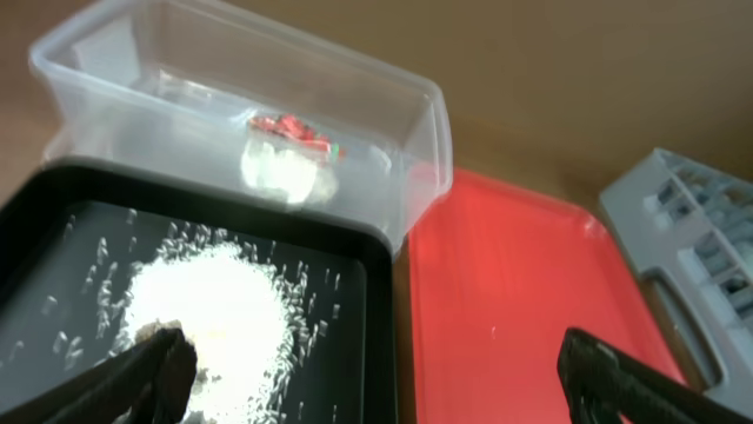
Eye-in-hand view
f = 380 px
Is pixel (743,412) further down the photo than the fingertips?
Yes.
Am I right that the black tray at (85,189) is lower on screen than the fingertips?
No.
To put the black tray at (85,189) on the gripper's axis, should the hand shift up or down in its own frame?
Down.
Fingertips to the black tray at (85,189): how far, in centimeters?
~30.8 cm.
